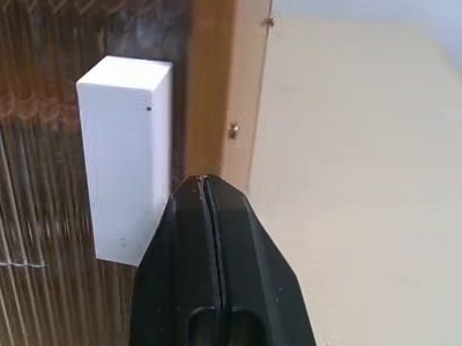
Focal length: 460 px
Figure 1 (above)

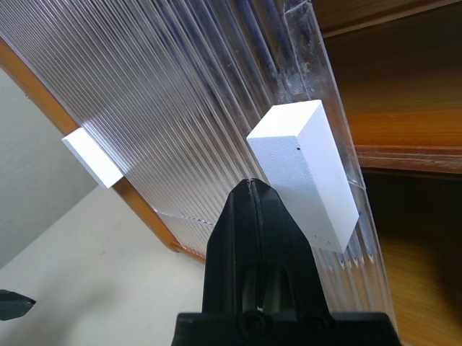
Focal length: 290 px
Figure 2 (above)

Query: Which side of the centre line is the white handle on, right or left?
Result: Right.
